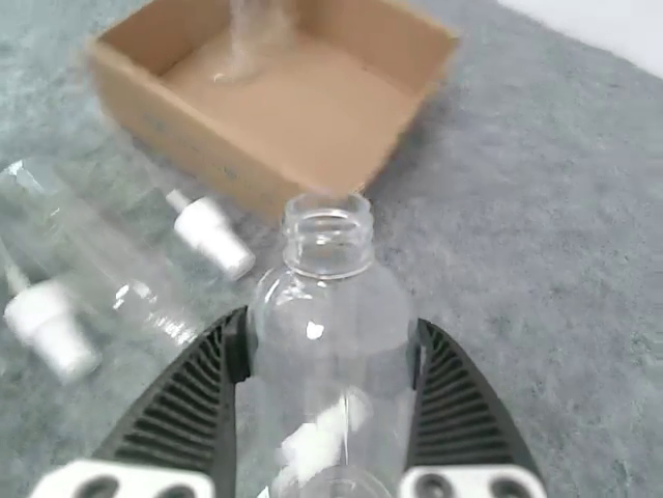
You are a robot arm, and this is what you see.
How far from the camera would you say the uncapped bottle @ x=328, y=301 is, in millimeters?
around 120 mm

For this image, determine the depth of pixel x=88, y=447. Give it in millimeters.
around 202 mm

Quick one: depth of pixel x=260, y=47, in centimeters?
around 31.9 cm

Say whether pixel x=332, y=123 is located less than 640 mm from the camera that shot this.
yep

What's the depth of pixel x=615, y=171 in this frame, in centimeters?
around 31.5 cm

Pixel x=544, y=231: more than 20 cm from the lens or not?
yep

